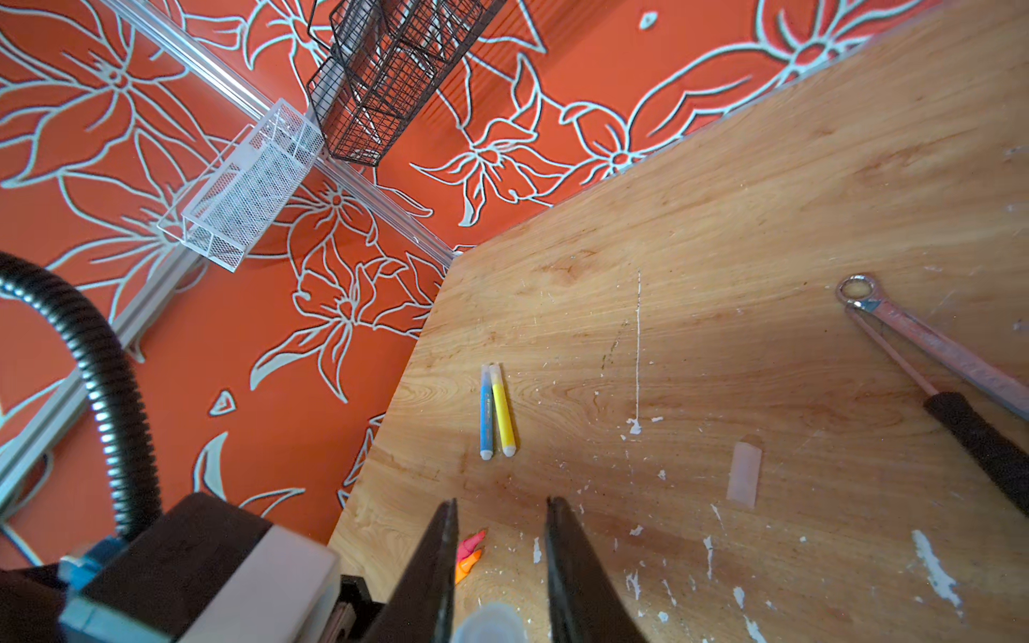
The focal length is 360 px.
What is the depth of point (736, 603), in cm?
21.7
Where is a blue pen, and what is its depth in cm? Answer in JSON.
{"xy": [487, 382], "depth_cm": 50.9}
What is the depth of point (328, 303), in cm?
75.2
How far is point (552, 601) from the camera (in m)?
0.08
